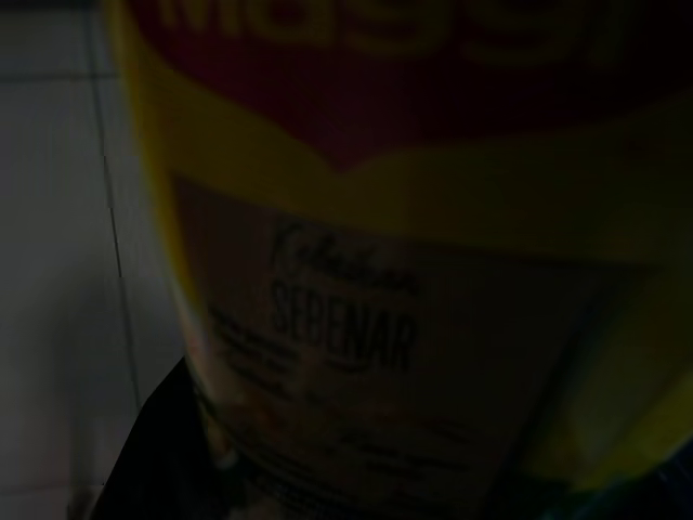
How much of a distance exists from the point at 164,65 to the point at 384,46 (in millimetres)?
34

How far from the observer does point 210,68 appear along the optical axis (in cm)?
6.1

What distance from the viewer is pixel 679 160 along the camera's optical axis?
5.6 cm

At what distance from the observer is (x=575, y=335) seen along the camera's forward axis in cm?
6.1

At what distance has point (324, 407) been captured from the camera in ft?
0.220

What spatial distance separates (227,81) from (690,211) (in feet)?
0.217

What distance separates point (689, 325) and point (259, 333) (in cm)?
6.5

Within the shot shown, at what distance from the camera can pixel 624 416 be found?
6.7cm

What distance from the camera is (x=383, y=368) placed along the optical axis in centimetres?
6.4

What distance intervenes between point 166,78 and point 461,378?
6.3 cm

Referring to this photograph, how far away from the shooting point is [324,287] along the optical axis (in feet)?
0.204

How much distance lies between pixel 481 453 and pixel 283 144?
0.183ft

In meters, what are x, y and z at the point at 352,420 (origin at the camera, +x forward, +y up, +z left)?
(0.067, -0.025, -0.001)

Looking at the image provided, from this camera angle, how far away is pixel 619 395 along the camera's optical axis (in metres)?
0.066

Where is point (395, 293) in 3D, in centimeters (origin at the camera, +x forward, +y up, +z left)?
(6.1, -0.5, -0.7)

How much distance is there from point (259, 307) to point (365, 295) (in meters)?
0.017

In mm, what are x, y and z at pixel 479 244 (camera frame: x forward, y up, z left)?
(58, 2, -18)

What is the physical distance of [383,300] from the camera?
2.42 inches
